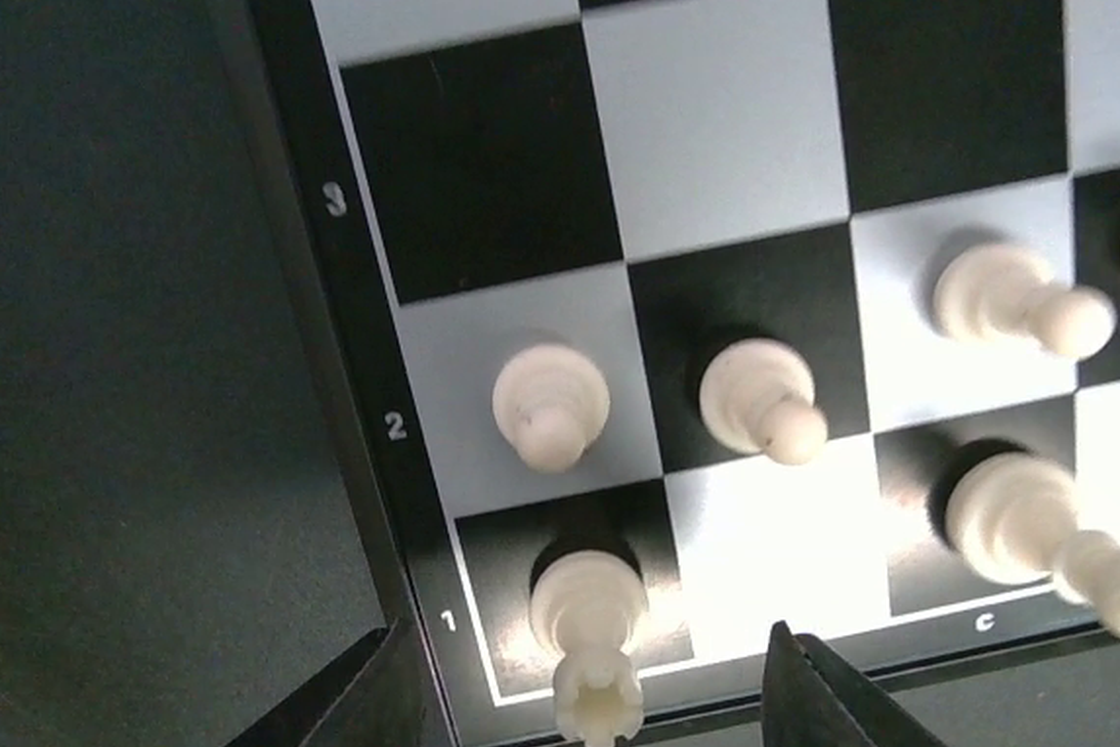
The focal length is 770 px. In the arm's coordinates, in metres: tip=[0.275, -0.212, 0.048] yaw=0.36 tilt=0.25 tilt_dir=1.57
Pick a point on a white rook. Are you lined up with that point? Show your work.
White rook: at (593, 646)
Spot straight below the gripper: (597, 671)
Gap right in the image ≈ 0.000 m
Gap up in the image ≈ 0.001 m
Image right, in the arm's axes = (cos(yaw), sin(yaw)) = (cos(0.36), sin(0.36)) = (0.936, 0.352)
Image up, in the arm's axes = (-sin(yaw), cos(yaw)) = (-0.352, 0.936)
Move = gap right × image right + gap up × image up = 0.000 × (0.936, 0.352) + 0.001 × (-0.352, 0.936) = (0.000, 0.001) m
New position = tip + move = (0.275, -0.212) + (0.000, 0.001) = (0.275, -0.211) m
Distance to move = √(0.000² + 0.001²) = 0.001 m
Lined up (within 0.02 m)? 0.001 < 0.02, so yes
